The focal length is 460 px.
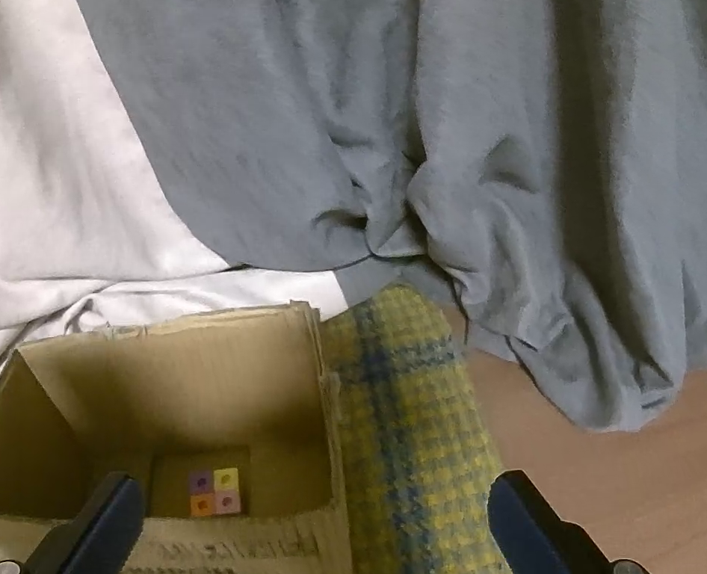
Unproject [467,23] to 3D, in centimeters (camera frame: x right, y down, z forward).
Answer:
(8.1, -18.5, 27.8)

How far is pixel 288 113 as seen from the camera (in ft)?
1.117

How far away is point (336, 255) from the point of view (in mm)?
483

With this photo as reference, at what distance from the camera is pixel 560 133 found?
16.19 inches

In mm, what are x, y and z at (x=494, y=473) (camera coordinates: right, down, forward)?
(119, 150, 347)

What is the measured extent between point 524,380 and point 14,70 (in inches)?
22.02

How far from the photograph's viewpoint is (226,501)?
12.34 inches

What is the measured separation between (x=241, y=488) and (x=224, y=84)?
0.317 m

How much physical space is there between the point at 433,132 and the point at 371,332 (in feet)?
0.788

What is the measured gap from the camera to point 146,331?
291 mm

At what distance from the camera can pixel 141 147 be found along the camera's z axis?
1.350 feet

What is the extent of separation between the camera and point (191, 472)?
0.333m

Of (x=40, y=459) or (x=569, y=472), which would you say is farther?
(x=569, y=472)

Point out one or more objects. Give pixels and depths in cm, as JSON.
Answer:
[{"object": "round wooden table", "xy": [643, 471], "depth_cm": 33.7}, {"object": "yellow-and-blue checked mat", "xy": [427, 507], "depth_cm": 32.7}, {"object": "open cardboard box", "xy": [338, 538], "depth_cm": 19.1}]

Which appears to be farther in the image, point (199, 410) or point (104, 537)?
point (199, 410)

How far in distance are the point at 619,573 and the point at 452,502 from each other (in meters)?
0.292

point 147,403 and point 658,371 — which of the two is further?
point 658,371

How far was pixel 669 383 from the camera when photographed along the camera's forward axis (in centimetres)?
34.6
